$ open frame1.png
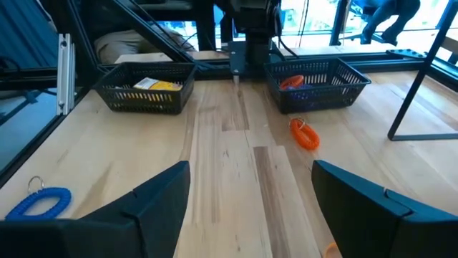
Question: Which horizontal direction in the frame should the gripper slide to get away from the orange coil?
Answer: Left.

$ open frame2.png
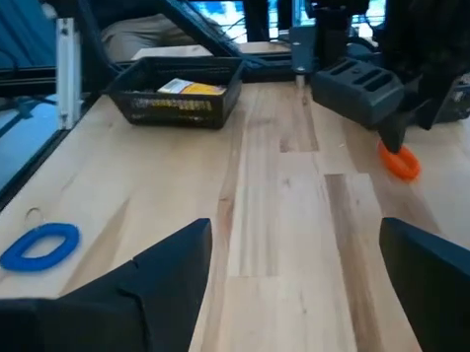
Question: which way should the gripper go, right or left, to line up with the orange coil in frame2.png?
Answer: Right.

